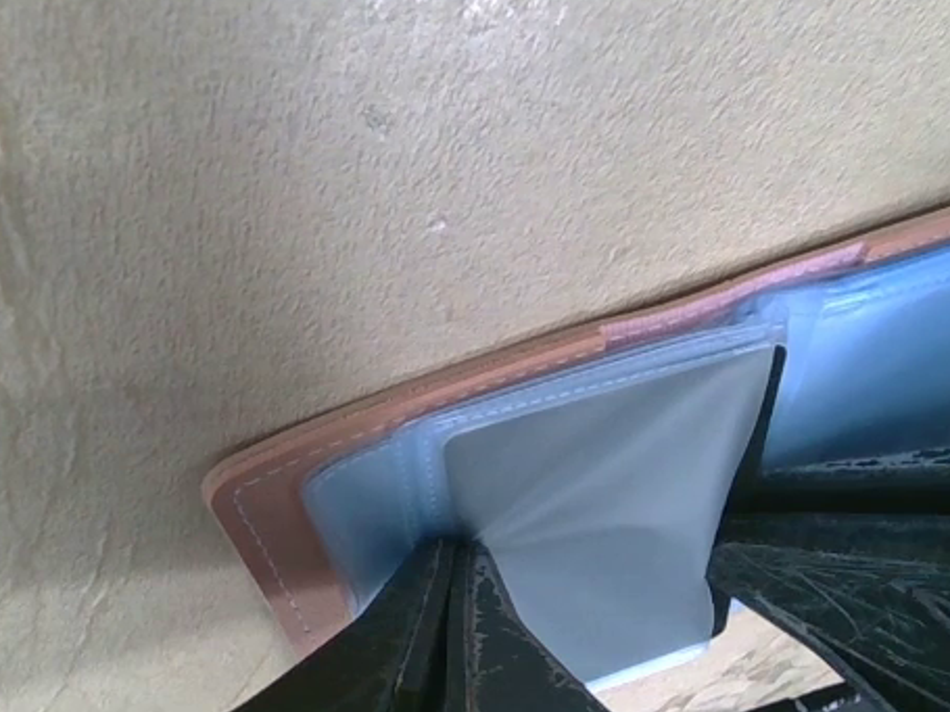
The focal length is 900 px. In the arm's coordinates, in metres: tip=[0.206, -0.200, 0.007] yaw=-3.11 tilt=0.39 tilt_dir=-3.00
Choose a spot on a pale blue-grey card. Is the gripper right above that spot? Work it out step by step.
Pale blue-grey card: pixel (604, 506)
Where the gripper would land: (441, 533)
Gap right in the picture ≈ 0.026 m
Gap up in the picture ≈ 0.003 m
Picture right, in the arm's axes = (cos(yaw), sin(yaw)) = (cos(-3.11), sin(-3.11)) = (-1.000, -0.032)
Picture up, in the arm's axes = (-sin(yaw), cos(yaw)) = (0.032, -1.000)
Move = gap right × picture right + gap up × picture up = 0.026 × (-1.000, -0.032) + 0.003 × (0.032, -1.000) = (-0.026, -0.004) m
New position = tip + move = (0.206, -0.200) + (-0.026, -0.004) = (0.180, -0.204) m
Distance to move = √((-0.026)² + (-0.004)²) = 0.026 m
Lined up (within 0.02 m)? 0.026 ≥ 0.02, so no
